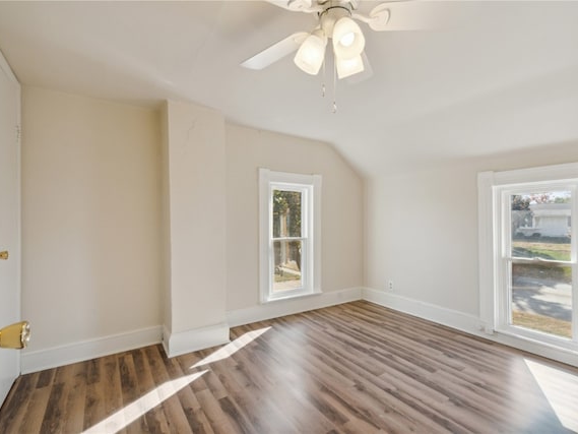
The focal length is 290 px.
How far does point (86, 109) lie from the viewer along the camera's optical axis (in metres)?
2.78

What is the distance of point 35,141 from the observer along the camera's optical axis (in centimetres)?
259

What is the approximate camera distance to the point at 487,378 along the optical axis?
7.44 ft

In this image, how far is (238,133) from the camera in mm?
3528

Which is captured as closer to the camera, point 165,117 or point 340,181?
point 165,117

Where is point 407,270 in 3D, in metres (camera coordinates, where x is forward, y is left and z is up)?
(3.90, -1.63, -0.73)

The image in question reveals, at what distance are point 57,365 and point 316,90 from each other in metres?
3.29

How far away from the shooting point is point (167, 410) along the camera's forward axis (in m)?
2.03

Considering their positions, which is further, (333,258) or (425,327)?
(333,258)

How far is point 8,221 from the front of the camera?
224 cm

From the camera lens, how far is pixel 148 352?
2.87 meters

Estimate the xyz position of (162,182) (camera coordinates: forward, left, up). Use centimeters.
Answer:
(305, 129, 36)

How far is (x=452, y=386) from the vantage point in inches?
85.8

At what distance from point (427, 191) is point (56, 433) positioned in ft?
13.2

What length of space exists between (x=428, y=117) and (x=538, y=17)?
1338mm

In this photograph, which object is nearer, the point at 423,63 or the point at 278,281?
the point at 423,63

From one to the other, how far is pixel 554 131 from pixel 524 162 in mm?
418

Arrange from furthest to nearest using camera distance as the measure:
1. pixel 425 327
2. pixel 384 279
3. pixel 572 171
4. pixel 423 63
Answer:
pixel 384 279
pixel 425 327
pixel 572 171
pixel 423 63

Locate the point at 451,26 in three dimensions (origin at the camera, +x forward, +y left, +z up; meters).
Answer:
(1.31, -0.76, 0.88)

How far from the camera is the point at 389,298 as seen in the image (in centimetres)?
412

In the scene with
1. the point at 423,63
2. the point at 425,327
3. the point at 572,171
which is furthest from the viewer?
the point at 425,327

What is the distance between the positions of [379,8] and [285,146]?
8.66 feet

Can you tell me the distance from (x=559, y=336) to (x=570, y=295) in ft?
1.32
